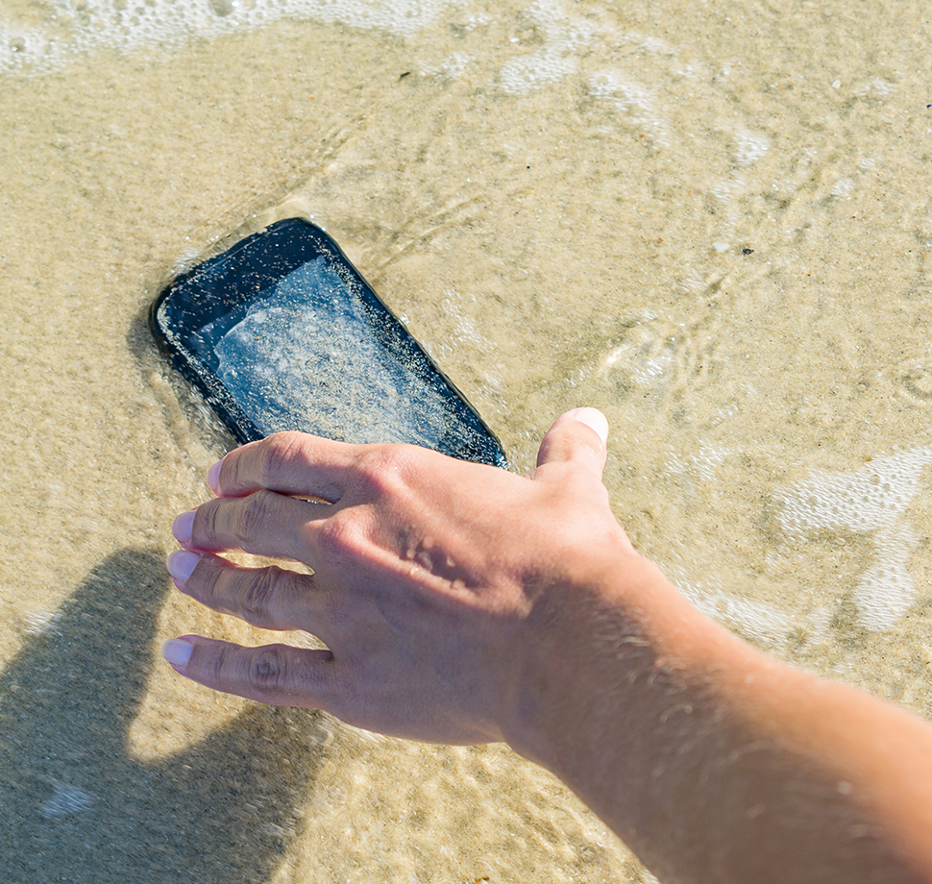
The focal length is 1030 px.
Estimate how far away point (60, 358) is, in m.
0.357
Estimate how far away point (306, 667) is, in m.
0.289
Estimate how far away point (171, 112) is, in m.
0.390
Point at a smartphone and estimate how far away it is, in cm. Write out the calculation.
Position in the image: (310, 351)
Endpoints: (172, 282), (506, 460)
Span in the image = sqrt((506 - 172)^2 + (460 - 282)^2) = 378 px
Actual span ≈ 13.0 cm
Depth = focal length * actual span / span in the image = 1030 * 13.0 / 378 = 35.4 cm
